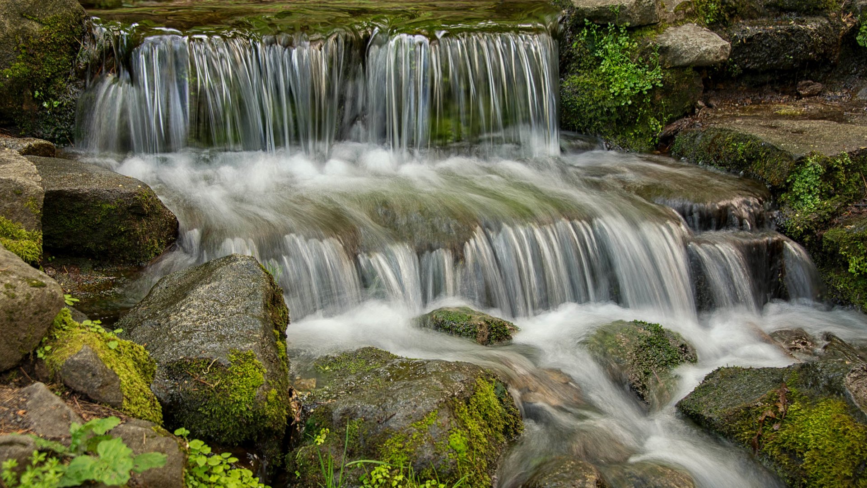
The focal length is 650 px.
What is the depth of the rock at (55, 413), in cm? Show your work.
Edges: (21, 389), (69, 436)
Actual size ≈ 24.0 cm
Size in pixels = √((69 - 21)² + (436 - 389)²) = 67 px
Depth = focal length × actual size / size in pixels = 650 × 24.0 / 67 = 232.8 cm
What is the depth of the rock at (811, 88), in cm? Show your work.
Edges: (796, 90), (823, 86)
Actual size ≈ 39.0 cm
Size in pixels = √((823 - 796)² + (90 - 86)²) = 27 px
Depth = focal length × actual size / size in pixels = 650 × 39.0 / 27 = 938.9 cm
